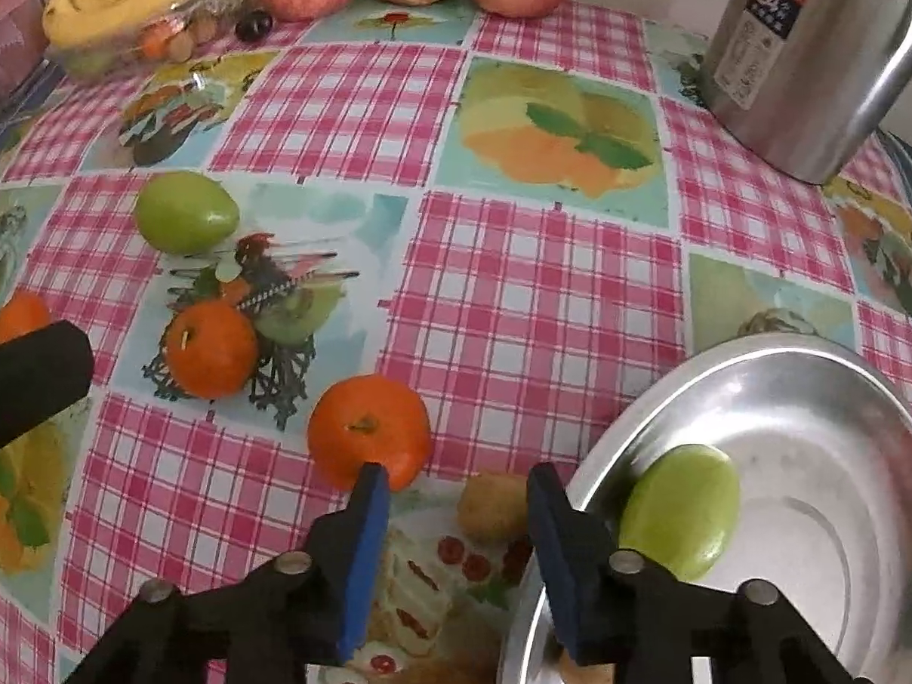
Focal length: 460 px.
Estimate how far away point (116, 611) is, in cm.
13.0
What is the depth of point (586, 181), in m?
0.20
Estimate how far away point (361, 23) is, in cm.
26.5
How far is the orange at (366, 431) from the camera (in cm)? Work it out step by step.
Actual span: about 3.8 cm
Endpoints: (307, 429), (430, 435)
Span in the image = sqrt((430 - 307)^2 + (435 - 429)^2) = 123 px
Depth = focal length * actual span / span in the image = 460 * 3.8 / 123 = 14.2 cm
